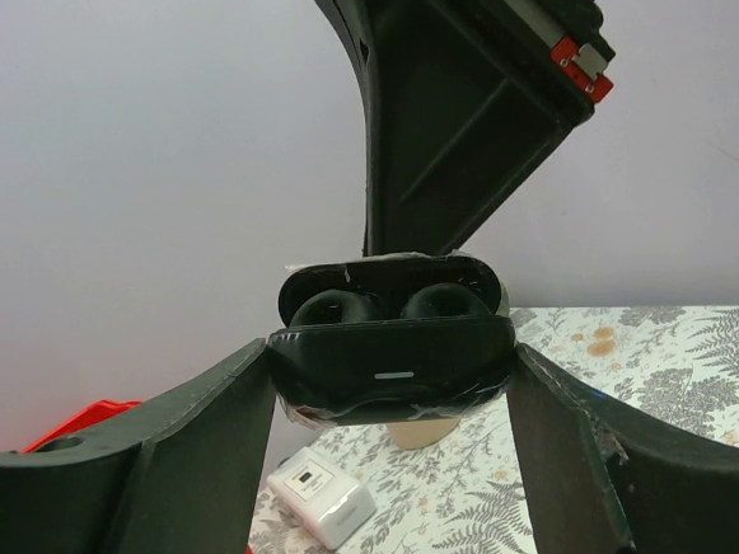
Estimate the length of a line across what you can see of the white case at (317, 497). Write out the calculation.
Real size ≈ 7.7 cm
Endpoints: (296, 519), (344, 472)
Apparent size = √((344 - 296)² + (519 - 472)²) = 67 px
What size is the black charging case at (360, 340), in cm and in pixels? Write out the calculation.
Real size ≈ 6.3 cm
Endpoints: (268, 347), (512, 331)
Apparent size = √((512 - 268)² + (347 - 331)²) = 245 px
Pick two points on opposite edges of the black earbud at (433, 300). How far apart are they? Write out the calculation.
Real size ≈ 2.0 cm
Endpoints: (408, 302), (479, 299)
Apparent size = √((479 - 408)² + (302 - 299)²) = 71 px
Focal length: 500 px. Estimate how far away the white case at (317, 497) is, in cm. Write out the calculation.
Depth = focal length × real size / apparent size = 500 × 7.7 / 67 = 57.5 cm
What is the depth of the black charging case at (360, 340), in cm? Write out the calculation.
Depth = focal length × real size / apparent size = 500 × 6.3 / 245 = 12.9 cm
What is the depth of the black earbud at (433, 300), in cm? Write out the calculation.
Depth = focal length × real size / apparent size = 500 × 2.0 / 71 = 14.1 cm
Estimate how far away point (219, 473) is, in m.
0.10
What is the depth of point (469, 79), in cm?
14.9
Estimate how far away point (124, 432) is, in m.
0.08
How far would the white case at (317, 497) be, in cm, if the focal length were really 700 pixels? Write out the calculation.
Depth = focal length × real size / apparent size = 700 × 7.7 / 67 = 80.4 cm
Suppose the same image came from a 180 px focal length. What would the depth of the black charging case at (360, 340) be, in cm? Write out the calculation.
Depth = focal length × real size / apparent size = 180 × 6.3 / 245 = 4.6 cm
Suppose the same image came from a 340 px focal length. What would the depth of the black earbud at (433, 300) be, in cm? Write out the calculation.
Depth = focal length × real size / apparent size = 340 × 2.0 / 71 = 9.6 cm
